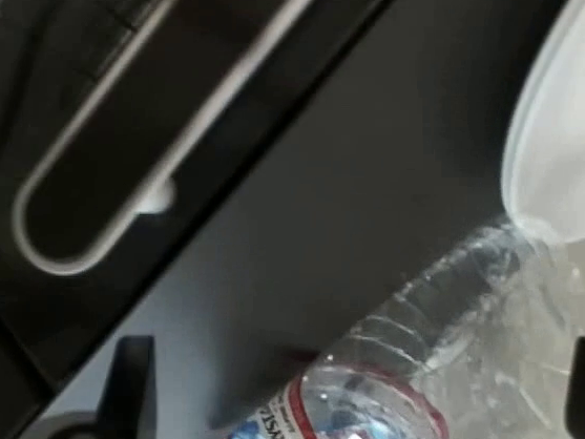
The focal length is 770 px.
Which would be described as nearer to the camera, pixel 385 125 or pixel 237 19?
pixel 237 19

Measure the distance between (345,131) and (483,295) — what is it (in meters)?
0.114

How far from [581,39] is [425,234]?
0.080m

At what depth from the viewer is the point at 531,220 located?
273mm

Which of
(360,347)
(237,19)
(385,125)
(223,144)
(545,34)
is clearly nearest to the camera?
(237,19)

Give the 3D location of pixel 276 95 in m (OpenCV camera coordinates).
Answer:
(-0.004, -0.031, 0.194)

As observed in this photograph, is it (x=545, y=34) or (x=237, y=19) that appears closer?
(x=237, y=19)

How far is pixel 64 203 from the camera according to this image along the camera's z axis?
170mm

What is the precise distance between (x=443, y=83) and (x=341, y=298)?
83 mm

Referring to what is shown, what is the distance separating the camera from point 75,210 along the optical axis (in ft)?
0.556

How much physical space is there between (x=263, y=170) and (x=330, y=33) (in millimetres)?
37

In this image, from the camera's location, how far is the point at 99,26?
0.239 m

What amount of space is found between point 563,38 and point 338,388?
135mm

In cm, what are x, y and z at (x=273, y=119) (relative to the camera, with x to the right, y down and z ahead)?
(-0.5, -2.5, 19.5)

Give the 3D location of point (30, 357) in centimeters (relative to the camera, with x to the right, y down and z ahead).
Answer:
(-7.6, 4.0, 21.5)

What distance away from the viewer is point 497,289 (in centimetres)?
29.3

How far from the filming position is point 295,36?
192 millimetres

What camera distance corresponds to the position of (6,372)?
21.2cm

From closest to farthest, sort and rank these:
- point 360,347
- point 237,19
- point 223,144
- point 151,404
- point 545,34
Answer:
point 151,404 < point 237,19 < point 223,144 < point 545,34 < point 360,347

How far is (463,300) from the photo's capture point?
0.291 meters

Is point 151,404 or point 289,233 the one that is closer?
point 151,404

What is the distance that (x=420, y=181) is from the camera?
247mm
